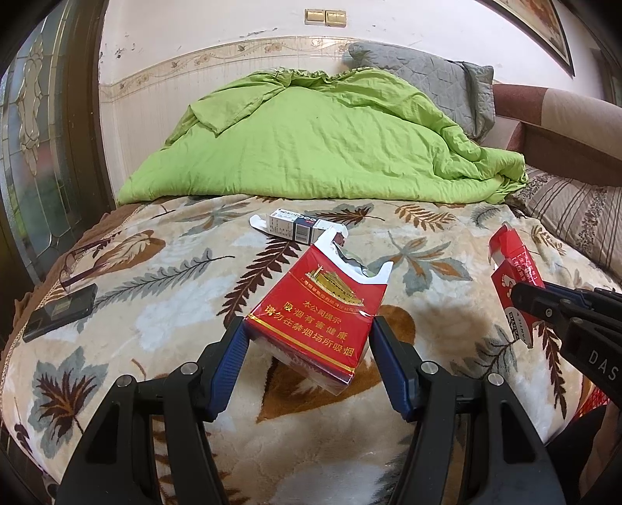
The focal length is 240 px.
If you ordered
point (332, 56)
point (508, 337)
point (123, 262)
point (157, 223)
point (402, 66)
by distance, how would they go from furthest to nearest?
point (332, 56)
point (402, 66)
point (157, 223)
point (123, 262)
point (508, 337)

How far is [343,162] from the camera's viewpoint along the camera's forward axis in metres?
0.579

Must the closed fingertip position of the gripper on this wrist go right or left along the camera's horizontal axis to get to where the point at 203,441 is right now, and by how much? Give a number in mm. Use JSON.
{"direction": "left", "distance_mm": 28}

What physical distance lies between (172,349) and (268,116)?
60.9 centimetres

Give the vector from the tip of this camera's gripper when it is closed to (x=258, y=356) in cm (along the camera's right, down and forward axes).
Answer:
(-4.3, 4.6, 5.5)

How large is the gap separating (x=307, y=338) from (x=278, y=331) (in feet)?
0.044

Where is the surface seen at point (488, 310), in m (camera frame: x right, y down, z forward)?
(0.207, 0.060, 0.217)

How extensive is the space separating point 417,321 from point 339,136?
1.787 ft

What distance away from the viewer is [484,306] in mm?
225

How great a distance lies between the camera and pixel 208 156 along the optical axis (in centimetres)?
52.7

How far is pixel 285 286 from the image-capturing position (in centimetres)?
12.3

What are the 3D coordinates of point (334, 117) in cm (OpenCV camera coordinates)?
(7.1, -41.8, 61.5)

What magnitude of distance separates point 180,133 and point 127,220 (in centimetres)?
37.6

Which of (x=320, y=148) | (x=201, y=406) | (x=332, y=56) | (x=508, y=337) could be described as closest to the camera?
(x=201, y=406)

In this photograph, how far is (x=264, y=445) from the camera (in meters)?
0.121

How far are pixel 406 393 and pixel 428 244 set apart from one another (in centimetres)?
34.3

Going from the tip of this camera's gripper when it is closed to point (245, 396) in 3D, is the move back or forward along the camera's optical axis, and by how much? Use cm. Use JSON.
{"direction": "forward", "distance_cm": 2.2}

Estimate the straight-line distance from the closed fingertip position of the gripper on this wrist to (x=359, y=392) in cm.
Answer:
7.9

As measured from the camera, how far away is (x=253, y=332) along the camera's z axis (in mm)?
106

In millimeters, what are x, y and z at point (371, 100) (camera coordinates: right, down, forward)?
(208, -537, 658)

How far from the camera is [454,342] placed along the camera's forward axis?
0.188m

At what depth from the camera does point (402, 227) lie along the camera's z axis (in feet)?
1.357

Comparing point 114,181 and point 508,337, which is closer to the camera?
point 508,337

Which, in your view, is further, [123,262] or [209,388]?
[123,262]

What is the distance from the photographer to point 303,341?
0.335ft

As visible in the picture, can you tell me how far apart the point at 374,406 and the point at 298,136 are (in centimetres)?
59.9

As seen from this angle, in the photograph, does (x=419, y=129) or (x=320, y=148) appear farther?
(x=419, y=129)
